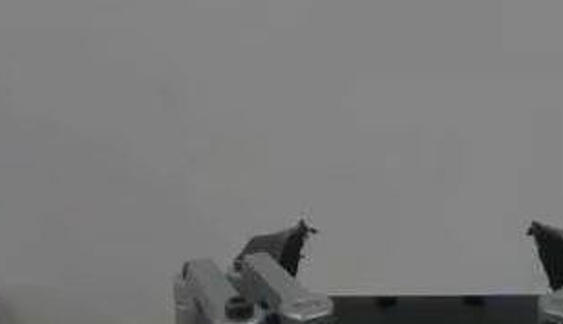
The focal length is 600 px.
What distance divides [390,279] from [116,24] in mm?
386

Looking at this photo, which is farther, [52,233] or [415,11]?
[52,233]

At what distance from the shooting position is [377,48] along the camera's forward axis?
1.952 feet

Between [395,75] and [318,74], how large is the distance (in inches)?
3.08

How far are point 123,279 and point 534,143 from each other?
1.501 ft

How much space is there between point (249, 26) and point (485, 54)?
9.47 inches

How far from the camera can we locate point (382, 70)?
1.971 ft

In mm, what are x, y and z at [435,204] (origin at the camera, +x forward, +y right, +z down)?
(636, 166, 45)

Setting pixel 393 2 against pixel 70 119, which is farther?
pixel 70 119

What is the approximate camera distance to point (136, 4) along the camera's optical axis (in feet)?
1.983

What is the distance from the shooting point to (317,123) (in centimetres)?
62.2

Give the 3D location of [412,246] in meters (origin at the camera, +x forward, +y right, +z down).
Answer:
(0.651, 0.143, 0.091)

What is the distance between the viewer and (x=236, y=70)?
61.3 centimetres

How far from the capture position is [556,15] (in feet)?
1.867

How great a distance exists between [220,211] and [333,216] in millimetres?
118

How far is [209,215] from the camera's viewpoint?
2.157ft

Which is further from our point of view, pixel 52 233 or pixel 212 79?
pixel 52 233

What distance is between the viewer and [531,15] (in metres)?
0.572

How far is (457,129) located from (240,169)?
23.0cm

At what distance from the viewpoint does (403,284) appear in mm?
665

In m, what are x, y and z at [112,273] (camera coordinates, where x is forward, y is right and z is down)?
(0.684, -0.172, 0.114)
